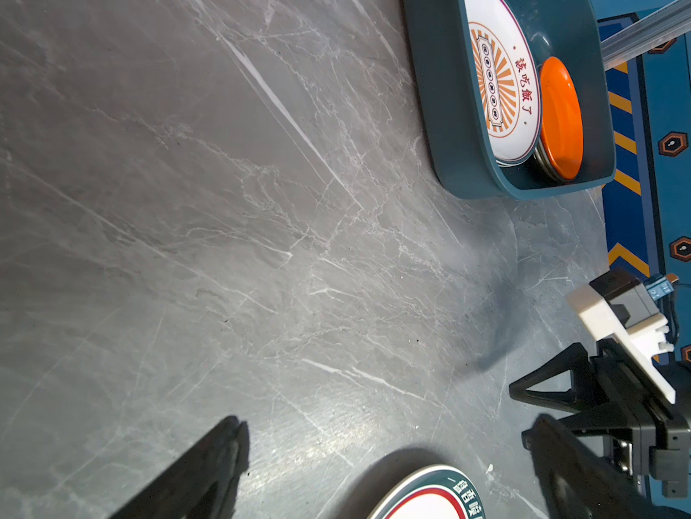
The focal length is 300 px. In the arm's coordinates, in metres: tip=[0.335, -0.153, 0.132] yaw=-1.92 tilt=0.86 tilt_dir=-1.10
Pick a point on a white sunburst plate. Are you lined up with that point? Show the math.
White sunburst plate: pixel (507, 73)
Going straight down, the gripper lands at: (266, 369)
Error right in the picture: about 0.243 m
Error up in the picture: about 0.280 m
Picture right, in the arm's axes = (cos(yaw), sin(yaw)) = (cos(-1.92), sin(-1.92)) = (-0.342, -0.940)
Picture up, in the arm's axes = (-sin(yaw), cos(yaw)) = (0.940, -0.342)
Move = error right * picture right + error up * picture up = 0.243 * (-0.342, -0.940) + 0.280 * (0.940, -0.342) = (0.180, -0.324) m
Target = tip + move = (0.335, -0.153) + (0.180, -0.324) = (0.515, -0.477) m
Distance to move = sqrt(0.180^2 + (-0.324)^2) = 0.371 m
Lined up (within 0.02 m)? 0.371 >= 0.02, so no
